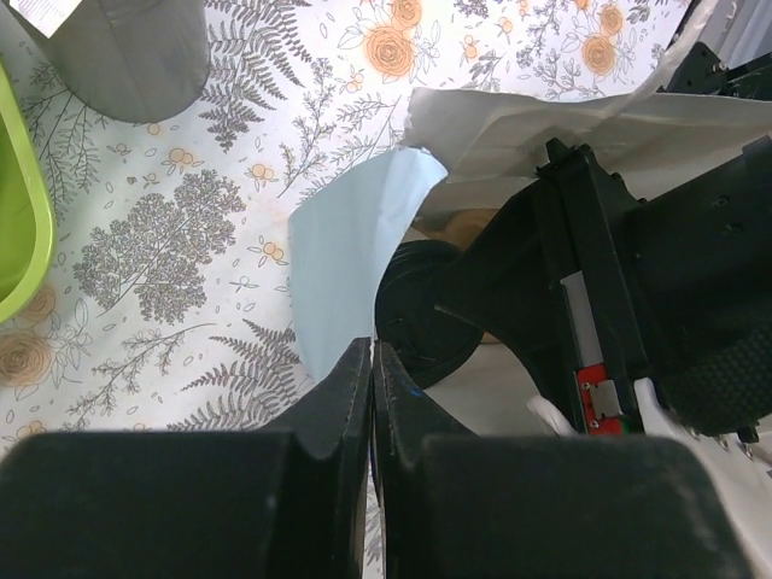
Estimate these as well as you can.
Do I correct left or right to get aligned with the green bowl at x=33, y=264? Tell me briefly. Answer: Left, I think.
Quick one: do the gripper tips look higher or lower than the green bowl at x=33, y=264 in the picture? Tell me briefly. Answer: In the picture, the gripper tips appear lower than the green bowl at x=33, y=264.
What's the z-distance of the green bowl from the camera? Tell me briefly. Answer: Approximately 25.4 centimetres.
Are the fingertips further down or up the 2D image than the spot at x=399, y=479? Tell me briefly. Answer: The fingertips are further up in the 2D image.
